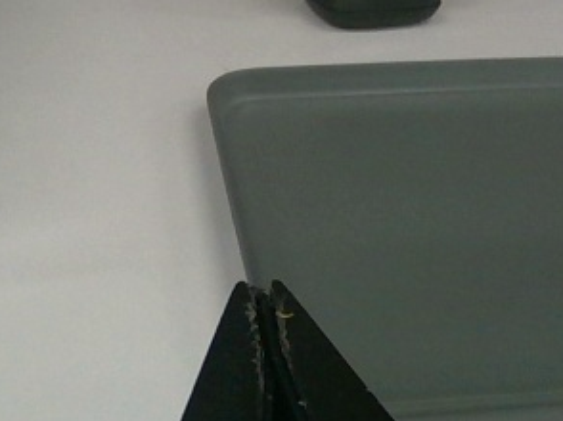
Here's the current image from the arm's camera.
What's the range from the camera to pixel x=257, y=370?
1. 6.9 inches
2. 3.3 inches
2
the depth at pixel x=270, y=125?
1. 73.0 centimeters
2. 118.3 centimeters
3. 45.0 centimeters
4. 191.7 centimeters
3
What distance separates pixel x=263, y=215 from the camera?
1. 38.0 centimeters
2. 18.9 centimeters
1
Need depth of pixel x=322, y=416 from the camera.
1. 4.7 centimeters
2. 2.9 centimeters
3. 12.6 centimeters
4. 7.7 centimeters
4
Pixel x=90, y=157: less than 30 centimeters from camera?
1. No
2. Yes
1
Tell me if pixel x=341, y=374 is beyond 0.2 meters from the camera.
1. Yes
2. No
2
